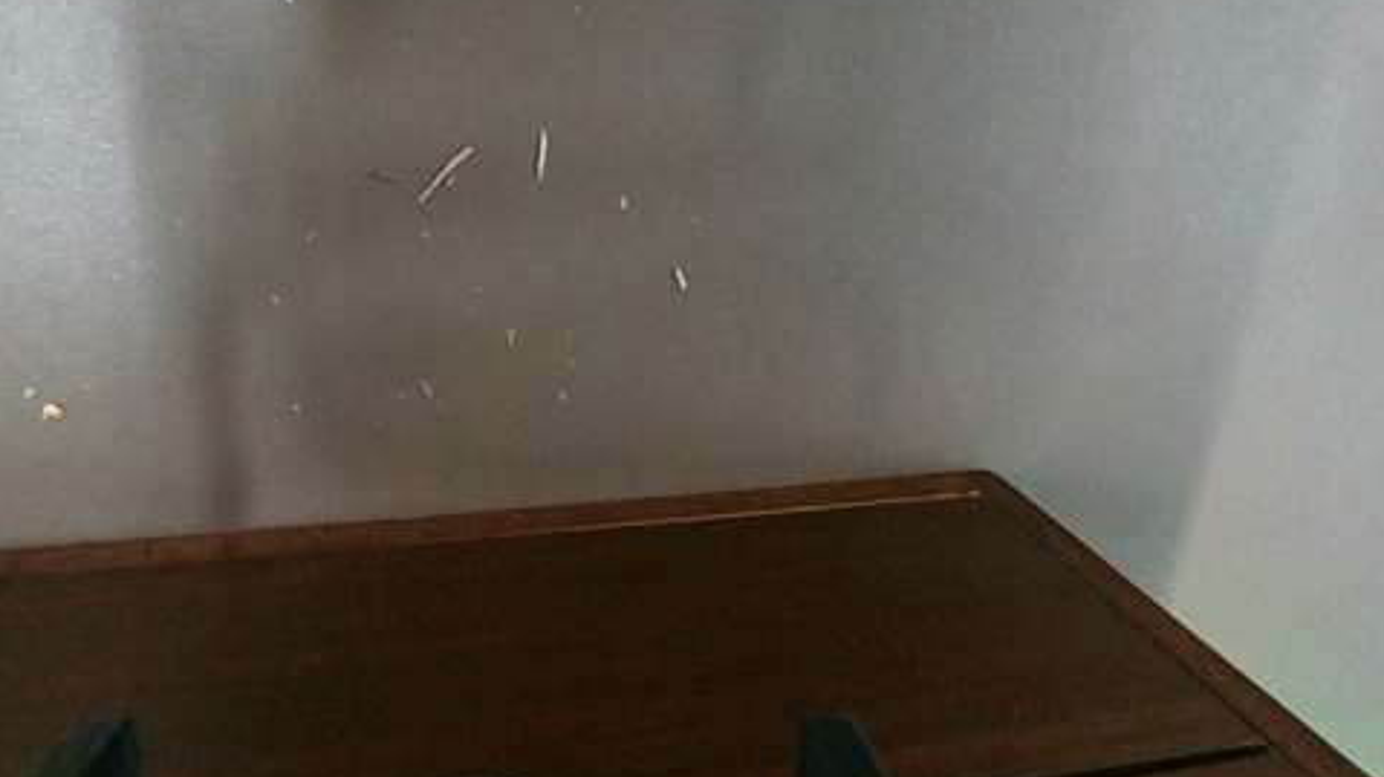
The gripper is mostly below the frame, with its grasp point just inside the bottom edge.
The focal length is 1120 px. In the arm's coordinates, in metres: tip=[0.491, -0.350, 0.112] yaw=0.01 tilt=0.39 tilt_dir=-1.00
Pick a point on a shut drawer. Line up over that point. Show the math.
Shut drawer: pixel (443, 651)
Where the gripper would land: (467, 765)
Gap right in the picture ≈ 0.006 m (as if seen from straight overhead; perspective puts the point's pixel left of the landing spot)
Gap up in the picture ≈ -0.038 m (as if seen from straight overhead; perspective puts the point's pixel above the landing spot)
Picture right, in the arm's axes = (cos(yaw), sin(yaw)) = (cos(0.01), sin(0.01)) = (1.000, 0.010)
Picture up, in the arm's axes = (-sin(yaw), cos(yaw)) = (-0.010, 1.000)
Move = gap right * picture right + gap up * picture up = 0.006 * (1.000, 0.010) + (-0.038) * (-0.010, 1.000) = (0.006, -0.038) m
Target = tip + move = (0.491, -0.350) + (0.006, -0.038) = (0.497, -0.388) m
Length of the move = sqrt(0.006^2 + (-0.038)^2) = 0.038 m
Already lined up (within 0.02 m)? 0.038 >= 0.02, so no
